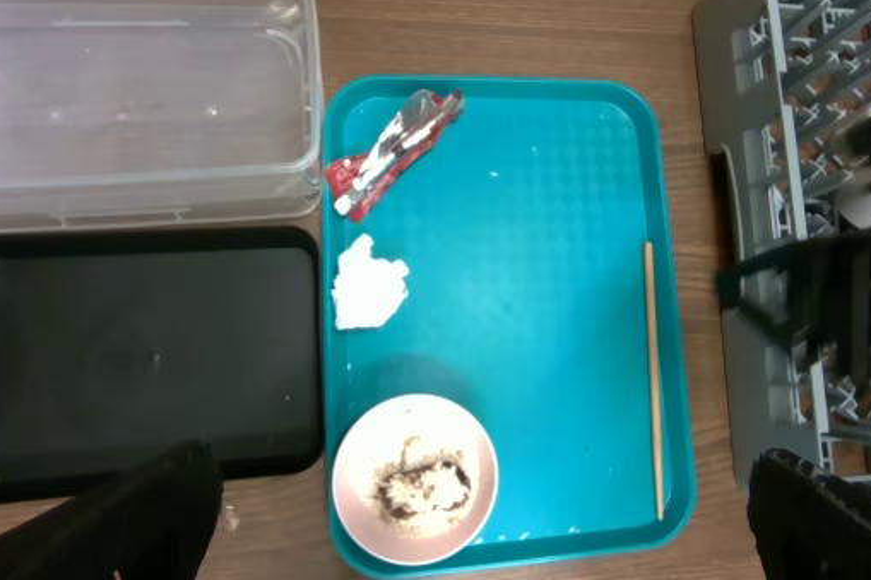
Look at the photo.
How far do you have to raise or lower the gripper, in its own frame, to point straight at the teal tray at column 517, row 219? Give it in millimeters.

down: 103 millimeters

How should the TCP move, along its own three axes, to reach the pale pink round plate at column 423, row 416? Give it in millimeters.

left: 50 millimeters, then down: 219 millimeters, then forward: 270 millimeters

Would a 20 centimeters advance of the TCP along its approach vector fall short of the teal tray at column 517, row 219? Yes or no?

yes

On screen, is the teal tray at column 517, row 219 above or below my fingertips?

above

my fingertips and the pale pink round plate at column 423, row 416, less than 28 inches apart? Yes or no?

yes

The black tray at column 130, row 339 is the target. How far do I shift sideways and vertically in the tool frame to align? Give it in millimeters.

left: 279 millimeters, then down: 164 millimeters

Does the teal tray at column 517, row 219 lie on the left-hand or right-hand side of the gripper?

right

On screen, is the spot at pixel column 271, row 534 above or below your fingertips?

below

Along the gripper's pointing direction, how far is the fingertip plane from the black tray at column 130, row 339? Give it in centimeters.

approximately 29.3 centimeters

